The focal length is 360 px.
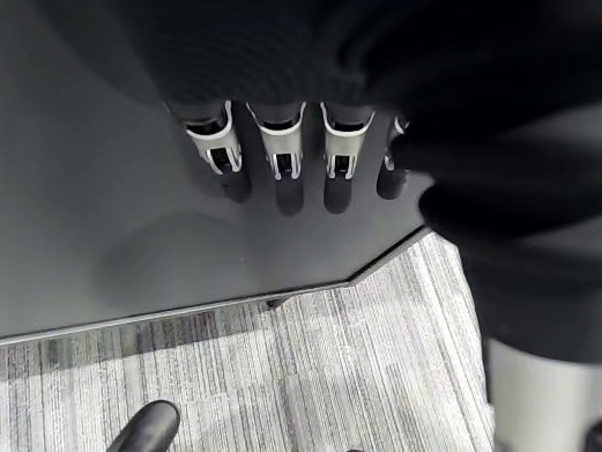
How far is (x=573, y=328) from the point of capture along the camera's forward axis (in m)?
0.06

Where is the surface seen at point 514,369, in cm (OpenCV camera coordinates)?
(4.5, 3.0, 7.2)

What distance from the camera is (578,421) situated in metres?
0.07

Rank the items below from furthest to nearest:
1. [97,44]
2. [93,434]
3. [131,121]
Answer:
1. [93,434]
2. [131,121]
3. [97,44]

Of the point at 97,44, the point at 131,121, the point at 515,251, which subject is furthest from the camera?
the point at 131,121

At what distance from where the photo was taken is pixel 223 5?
0.209 ft

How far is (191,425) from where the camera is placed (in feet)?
1.75

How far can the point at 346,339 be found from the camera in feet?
2.12

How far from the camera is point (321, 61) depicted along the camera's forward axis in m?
0.07

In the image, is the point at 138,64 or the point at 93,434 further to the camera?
the point at 93,434

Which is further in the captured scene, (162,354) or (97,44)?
(162,354)

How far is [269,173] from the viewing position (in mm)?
169

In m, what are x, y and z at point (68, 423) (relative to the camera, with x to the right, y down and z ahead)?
(-0.330, 0.282, 0.505)

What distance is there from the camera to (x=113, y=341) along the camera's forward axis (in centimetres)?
55.8

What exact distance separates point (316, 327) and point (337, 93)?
604 mm

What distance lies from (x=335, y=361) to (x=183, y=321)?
0.27 metres

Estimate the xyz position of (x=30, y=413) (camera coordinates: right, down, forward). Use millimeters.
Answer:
(-380, 264, 503)

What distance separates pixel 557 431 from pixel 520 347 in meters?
0.02

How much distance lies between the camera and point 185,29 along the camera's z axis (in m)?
0.07

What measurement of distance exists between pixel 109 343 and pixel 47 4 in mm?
578

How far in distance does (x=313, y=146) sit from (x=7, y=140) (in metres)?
0.11

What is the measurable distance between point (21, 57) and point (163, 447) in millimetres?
560
